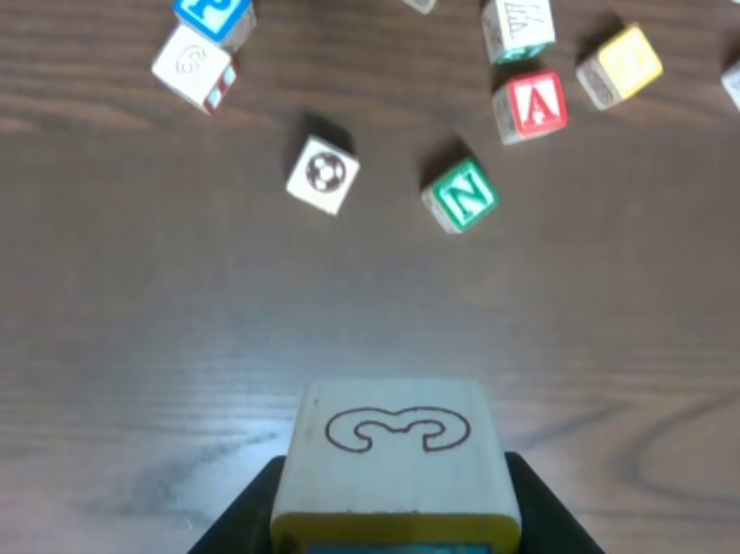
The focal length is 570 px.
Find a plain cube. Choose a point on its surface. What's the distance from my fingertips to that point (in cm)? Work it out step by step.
Where the fingertips would meet: pixel (378, 489), depth ≈ 9.5 cm
Plain cube: pixel (328, 168), depth ≈ 29.8 cm
Ahead = object depth - fingertip depth = 29.8 - 9.5 = 20.3 cm
Right of the fingertips ≈ -2.8 cm
Down from the fingertips ≈ -9.8 cm
Straight-line distance = sqrt(ahead^2 + right^2 + down^2) = sqrt(20.3^2 + (-2.8)^2 + (-9.8)^2) = 22.7 cm
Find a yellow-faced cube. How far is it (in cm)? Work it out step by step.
Location: (624, 66)
Edge pixels: (603, 46), (636, 93)
Size in the image = sqrt((636 - 603)^2 + (93 - 46)^2) = 57 px
True size ≈ 3.2 cm
Depth = focal length * true size / size in the image = 570 * 3.2 / 57 = 32.0 cm
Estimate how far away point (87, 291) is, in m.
0.318
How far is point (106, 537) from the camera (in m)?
0.331
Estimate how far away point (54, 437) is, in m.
0.322
